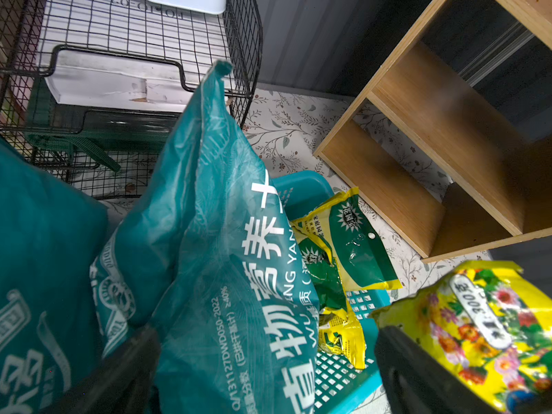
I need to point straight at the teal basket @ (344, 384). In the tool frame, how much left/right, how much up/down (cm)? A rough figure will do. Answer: 9cm right; 20cm down
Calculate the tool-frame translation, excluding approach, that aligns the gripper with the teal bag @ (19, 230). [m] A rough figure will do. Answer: 0.09m left; 0.04m up
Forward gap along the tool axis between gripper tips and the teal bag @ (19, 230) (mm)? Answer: ~9mm
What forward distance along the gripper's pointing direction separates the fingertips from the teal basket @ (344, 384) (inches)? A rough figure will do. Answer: ~4in
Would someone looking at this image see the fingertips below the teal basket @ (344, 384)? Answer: no
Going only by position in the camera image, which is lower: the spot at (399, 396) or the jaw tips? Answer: the spot at (399, 396)
